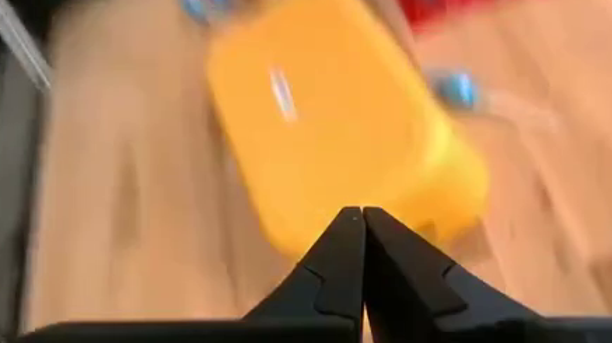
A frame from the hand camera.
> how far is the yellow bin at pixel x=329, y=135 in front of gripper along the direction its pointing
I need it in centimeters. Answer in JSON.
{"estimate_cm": 13.6}
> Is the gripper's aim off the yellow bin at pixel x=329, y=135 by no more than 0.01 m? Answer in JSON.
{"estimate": false}
